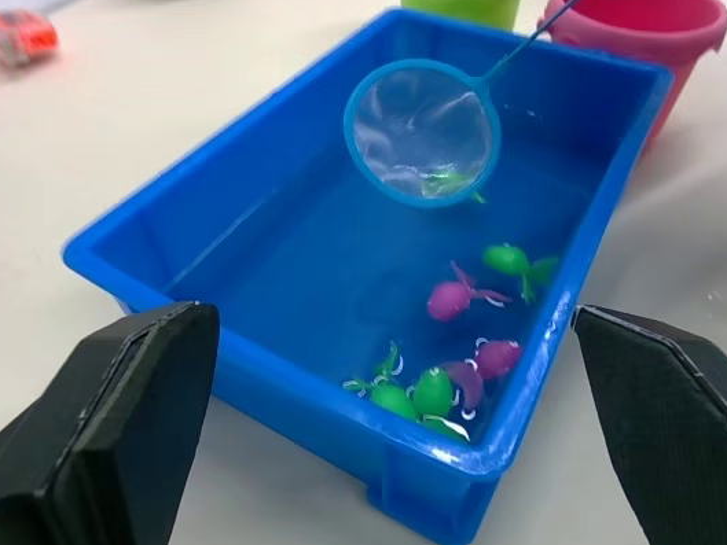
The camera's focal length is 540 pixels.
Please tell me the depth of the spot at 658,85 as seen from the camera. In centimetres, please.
30.5
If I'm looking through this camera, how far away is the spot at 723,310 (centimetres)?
29.1
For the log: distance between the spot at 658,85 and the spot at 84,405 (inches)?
13.3
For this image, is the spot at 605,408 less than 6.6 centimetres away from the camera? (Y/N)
N
